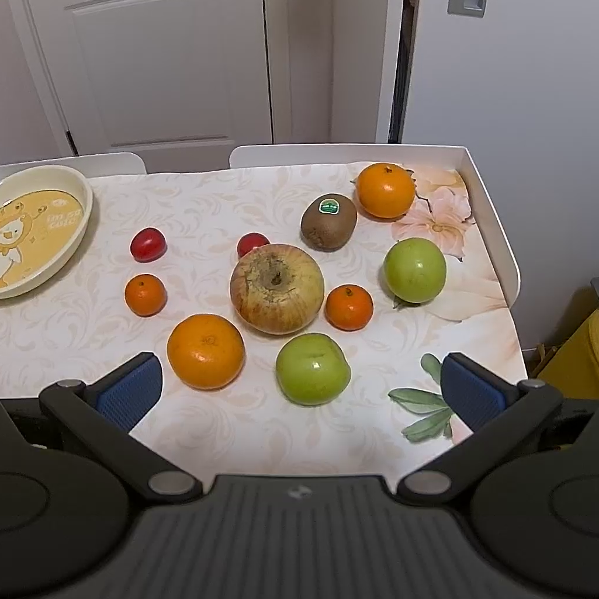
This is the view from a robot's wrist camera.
After mirroring the image horizontally, which of the two has the smaller x coordinate, the small red fruit seen at 147,246 or the green apple seen at 313,370?
Answer: The green apple
In the camera view, does sliding the small red fruit seen at 147,246 toward the green apple seen at 313,370 mean moving it left or right?
Answer: Right
